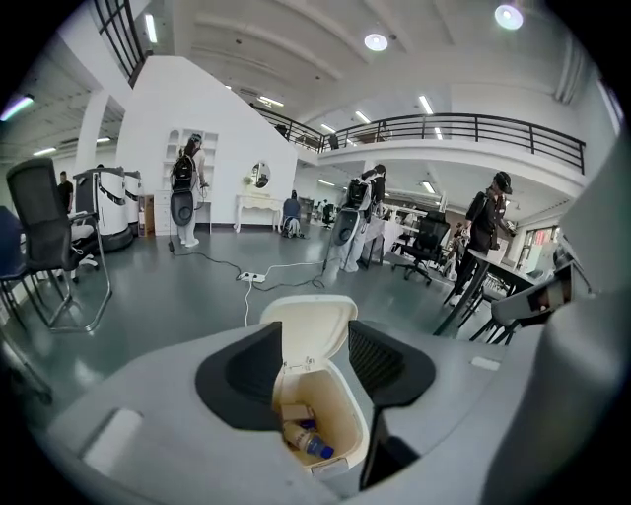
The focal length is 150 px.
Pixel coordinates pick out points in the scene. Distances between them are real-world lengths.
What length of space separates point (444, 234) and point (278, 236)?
10.221 ft

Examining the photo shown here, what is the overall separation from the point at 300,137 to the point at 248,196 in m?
4.270

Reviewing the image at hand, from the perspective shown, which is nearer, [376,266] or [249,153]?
[376,266]

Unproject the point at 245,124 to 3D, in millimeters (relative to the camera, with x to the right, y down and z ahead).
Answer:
(-1458, -2650, 2436)

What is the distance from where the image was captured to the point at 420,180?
15.205 ft

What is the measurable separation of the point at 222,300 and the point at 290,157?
370.1 cm

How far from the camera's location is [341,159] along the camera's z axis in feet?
15.226

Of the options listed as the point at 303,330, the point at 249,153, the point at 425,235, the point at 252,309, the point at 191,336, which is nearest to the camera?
the point at 303,330

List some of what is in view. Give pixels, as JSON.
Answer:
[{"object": "plastic bottle", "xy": [307, 442]}, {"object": "cream trash bin", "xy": [345, 409]}, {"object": "small cardboard box", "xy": [294, 411]}]

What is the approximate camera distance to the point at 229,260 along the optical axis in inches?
63.81

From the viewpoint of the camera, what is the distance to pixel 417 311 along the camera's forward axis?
127.1 centimetres

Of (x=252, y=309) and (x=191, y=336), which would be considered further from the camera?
(x=252, y=309)

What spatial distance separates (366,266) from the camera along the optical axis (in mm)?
2185

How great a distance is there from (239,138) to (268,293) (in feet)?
10.436

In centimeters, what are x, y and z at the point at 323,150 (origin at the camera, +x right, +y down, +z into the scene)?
(42.9, -429.7, 573.7)

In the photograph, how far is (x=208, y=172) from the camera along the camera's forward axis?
2337 mm

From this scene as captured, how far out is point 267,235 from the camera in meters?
3.070

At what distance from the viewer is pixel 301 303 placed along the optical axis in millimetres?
233
